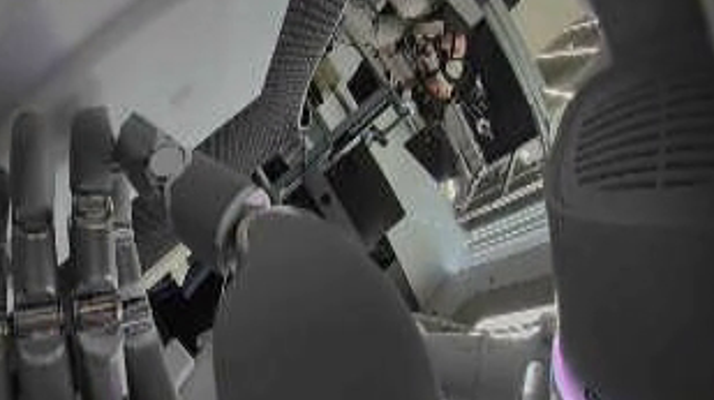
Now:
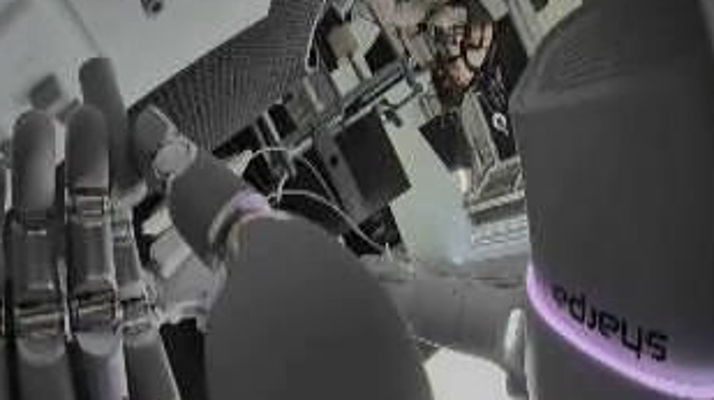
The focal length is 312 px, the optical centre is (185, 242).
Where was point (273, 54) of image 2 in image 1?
[268, 122]
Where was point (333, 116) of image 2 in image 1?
[323, 152]
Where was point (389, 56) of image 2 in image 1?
[372, 84]
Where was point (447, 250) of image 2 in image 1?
[441, 260]
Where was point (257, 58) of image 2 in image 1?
[248, 135]
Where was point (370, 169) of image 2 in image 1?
[364, 203]
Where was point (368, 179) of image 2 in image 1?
[362, 213]
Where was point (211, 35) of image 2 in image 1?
[197, 134]
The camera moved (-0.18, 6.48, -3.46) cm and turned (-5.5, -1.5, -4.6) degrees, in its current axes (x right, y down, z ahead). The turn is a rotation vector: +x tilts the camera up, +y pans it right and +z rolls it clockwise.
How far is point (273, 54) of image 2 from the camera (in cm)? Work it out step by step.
Match in image 1: (268, 122)
Lens distortion: too large to triangulate
Depth by eye ≈ 39.1 cm
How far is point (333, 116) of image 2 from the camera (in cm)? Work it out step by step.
Match in image 1: (323, 152)
Lens distortion: too large to triangulate
Depth by eye ≈ 105.8 cm
